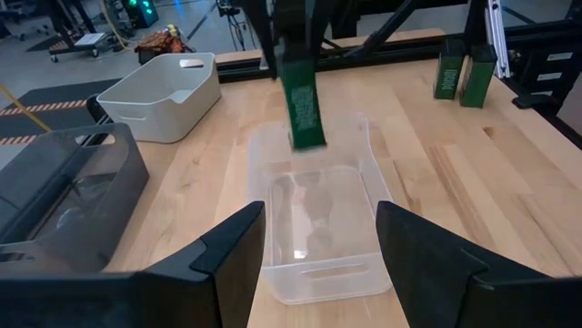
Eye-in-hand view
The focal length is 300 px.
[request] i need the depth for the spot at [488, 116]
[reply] 447 mm
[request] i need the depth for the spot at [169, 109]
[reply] 462 mm
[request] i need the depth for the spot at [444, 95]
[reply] 492 mm
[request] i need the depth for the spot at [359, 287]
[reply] 272 mm
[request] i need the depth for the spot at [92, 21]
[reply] 4428 mm
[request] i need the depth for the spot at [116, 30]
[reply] 4080 mm
